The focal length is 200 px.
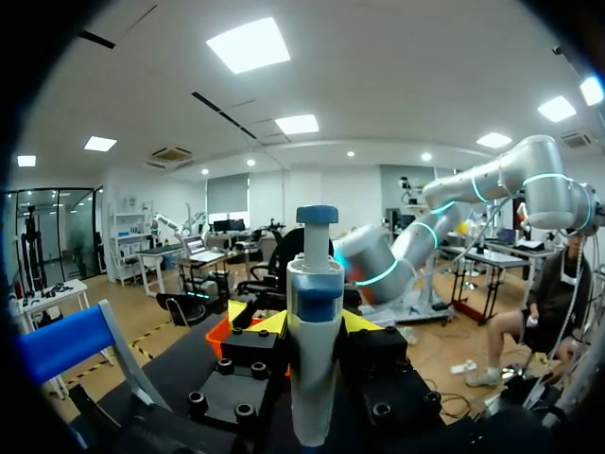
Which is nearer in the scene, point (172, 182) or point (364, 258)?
point (364, 258)

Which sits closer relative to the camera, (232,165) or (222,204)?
(232,165)

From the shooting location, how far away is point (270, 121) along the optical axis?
2.678 meters

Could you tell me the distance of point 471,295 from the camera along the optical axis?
2.184 meters

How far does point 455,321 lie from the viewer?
5.516 feet

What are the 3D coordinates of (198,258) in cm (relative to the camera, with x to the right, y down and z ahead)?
(-120.7, 23.9, 189.0)

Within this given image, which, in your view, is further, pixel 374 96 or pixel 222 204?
pixel 222 204

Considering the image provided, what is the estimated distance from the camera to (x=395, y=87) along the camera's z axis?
169.5 centimetres

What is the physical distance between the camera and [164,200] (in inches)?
164.99

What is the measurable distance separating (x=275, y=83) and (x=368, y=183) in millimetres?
3873

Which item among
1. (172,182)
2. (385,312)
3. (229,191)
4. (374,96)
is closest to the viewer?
(385,312)

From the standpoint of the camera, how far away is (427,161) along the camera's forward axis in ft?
14.220

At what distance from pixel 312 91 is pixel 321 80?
0.238m

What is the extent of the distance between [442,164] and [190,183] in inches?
289.13

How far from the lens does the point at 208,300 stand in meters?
2.293

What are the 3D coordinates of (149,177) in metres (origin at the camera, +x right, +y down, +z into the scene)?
(-4.019, -1.460, 3.597)

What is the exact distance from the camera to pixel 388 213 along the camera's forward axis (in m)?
5.024

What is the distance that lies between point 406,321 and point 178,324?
212.1cm

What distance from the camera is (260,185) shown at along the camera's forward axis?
17.915ft

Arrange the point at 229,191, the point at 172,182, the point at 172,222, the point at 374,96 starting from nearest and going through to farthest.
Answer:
the point at 374,96
the point at 172,222
the point at 172,182
the point at 229,191

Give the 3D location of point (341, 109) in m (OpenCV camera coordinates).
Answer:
(0.409, -1.767, 2.370)

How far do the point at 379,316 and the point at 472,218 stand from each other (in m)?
4.618

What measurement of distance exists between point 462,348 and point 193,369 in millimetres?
1969
